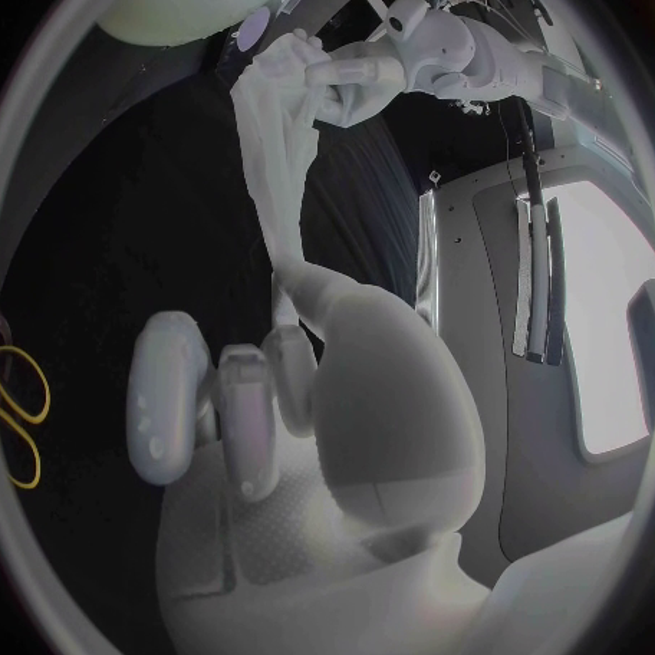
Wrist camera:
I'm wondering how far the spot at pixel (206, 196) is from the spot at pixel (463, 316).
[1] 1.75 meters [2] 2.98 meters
1
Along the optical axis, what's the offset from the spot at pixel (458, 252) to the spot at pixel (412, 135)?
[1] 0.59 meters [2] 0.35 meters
2
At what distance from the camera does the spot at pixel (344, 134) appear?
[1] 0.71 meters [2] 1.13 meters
2
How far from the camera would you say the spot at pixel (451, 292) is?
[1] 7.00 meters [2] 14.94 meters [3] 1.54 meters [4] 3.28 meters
3
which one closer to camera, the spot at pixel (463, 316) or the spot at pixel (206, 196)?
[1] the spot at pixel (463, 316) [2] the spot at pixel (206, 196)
2
